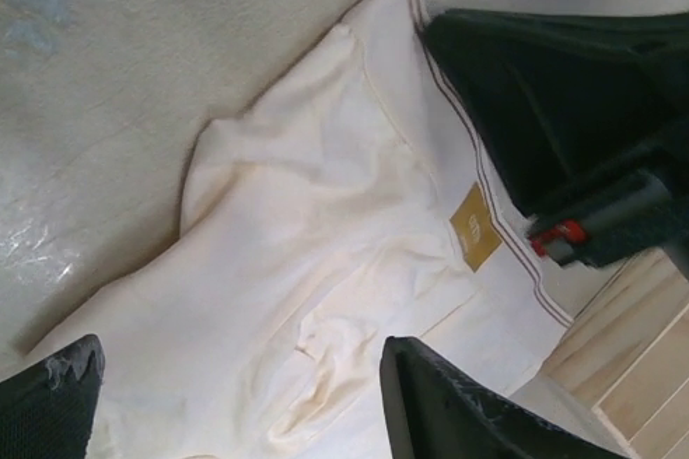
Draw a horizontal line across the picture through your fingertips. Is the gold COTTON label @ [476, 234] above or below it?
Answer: above
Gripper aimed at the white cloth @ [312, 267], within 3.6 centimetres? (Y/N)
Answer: N
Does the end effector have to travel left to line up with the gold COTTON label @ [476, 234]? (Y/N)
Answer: N
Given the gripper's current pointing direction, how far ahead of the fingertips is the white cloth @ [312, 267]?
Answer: ~9.6 centimetres
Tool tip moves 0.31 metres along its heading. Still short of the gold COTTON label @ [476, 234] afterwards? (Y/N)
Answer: N
